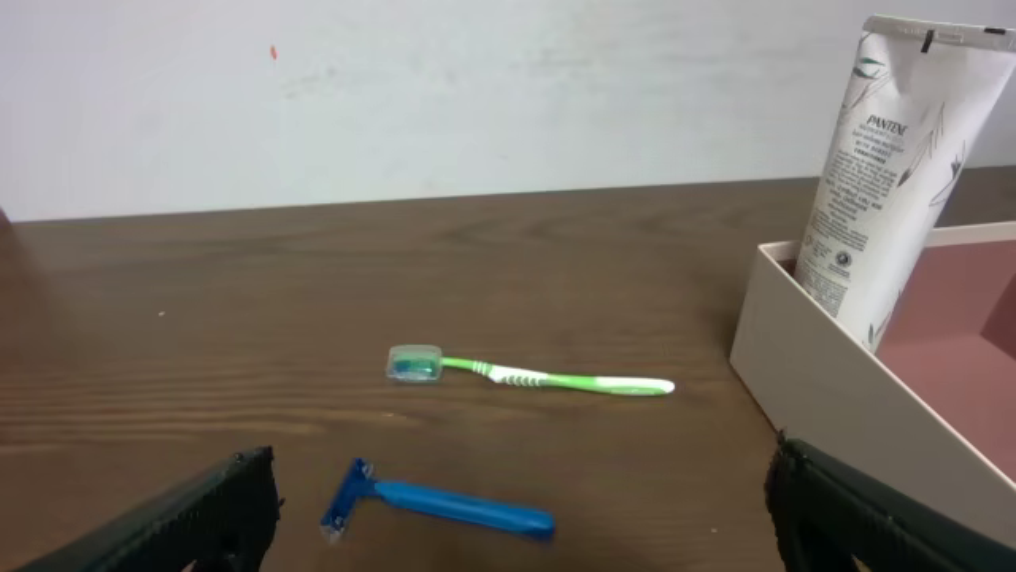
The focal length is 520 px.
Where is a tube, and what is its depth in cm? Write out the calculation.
Pixel: (932, 69)
Edges: (834, 137), (948, 193)
Size in pixels = sqrt((948 - 834)**2 + (193 - 137)**2) = 127 px
Actual size ~ 5.4 cm
Depth = focal length * actual size / size in pixels = 520 * 5.4 / 127 = 22.1 cm
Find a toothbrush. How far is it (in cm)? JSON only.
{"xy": [418, 363], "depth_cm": 34.6}
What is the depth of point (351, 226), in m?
0.546
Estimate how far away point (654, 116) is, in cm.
56.4
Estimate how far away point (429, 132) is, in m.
0.557
